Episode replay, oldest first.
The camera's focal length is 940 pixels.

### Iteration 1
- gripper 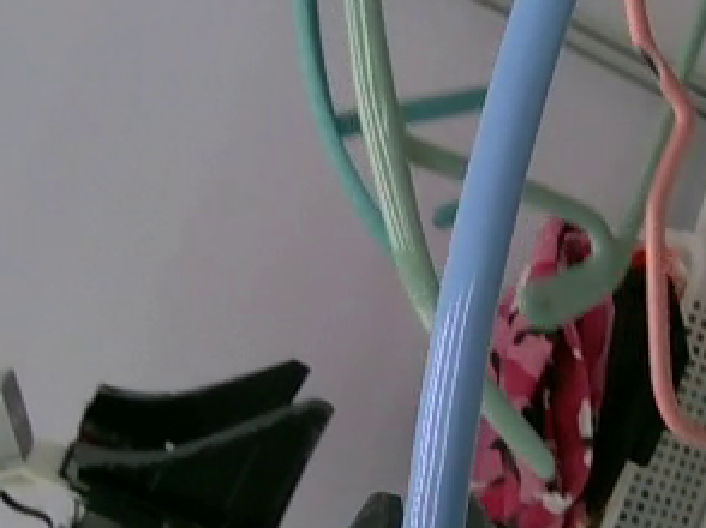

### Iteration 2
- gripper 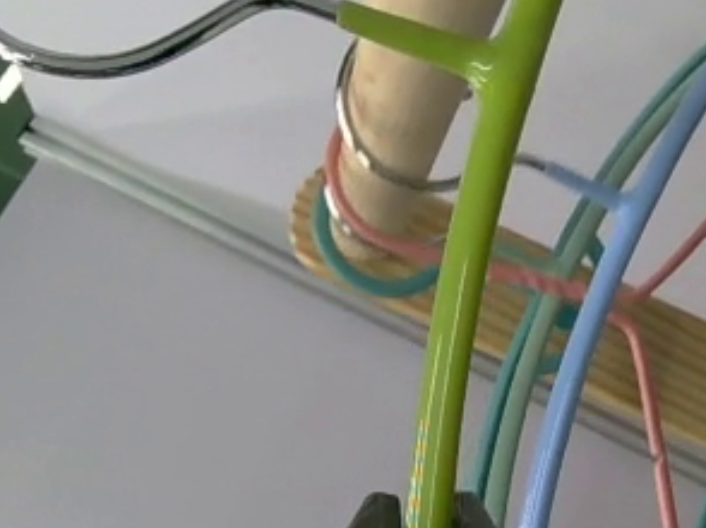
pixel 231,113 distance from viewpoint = 30.8 inches
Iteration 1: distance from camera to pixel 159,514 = 17.7 inches
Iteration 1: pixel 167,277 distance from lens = 33.4 inches
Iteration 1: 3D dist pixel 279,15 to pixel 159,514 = 21.6 inches
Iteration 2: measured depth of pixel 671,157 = 9.5 inches
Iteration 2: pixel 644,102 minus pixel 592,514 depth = -16.6 inches
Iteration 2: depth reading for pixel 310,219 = 13.9 inches
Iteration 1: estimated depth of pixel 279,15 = 34.6 inches
